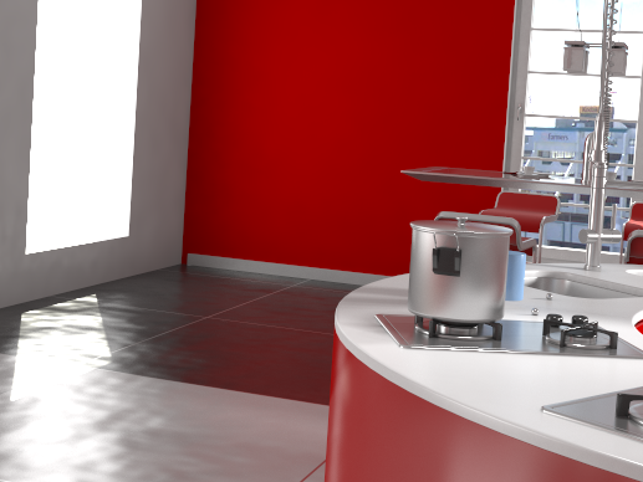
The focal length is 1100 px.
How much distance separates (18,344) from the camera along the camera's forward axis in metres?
5.63

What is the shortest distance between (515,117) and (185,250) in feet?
9.16

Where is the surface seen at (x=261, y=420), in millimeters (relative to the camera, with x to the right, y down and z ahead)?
(-247, 735, 4583)

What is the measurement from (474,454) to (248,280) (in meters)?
6.70

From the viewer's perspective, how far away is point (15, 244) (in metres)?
6.60

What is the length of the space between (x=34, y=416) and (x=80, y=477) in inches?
29.0

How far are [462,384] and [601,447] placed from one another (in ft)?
1.04

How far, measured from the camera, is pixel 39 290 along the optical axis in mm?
6907

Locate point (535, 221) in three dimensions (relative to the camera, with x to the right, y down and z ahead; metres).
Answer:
(1.26, -0.12, 6.58)

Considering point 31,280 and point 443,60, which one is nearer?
point 31,280

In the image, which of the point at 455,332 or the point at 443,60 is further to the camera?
the point at 443,60

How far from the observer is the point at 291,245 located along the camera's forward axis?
335 inches

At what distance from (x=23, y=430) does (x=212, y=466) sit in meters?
0.79

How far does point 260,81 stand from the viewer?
8.47 metres

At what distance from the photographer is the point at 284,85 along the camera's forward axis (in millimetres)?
8410

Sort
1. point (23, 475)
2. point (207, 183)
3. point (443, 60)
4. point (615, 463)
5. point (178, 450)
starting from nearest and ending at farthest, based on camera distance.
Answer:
point (615, 463), point (23, 475), point (178, 450), point (443, 60), point (207, 183)

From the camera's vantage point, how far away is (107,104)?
311 inches

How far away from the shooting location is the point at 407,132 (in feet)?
26.7

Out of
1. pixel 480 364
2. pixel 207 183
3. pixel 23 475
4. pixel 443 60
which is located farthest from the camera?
pixel 207 183

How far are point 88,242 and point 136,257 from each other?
697 millimetres

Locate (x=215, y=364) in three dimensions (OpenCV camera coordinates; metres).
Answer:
(-0.52, 0.61, 5.50)

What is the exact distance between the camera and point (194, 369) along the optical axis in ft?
17.6

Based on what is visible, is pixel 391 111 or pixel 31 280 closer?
pixel 31 280
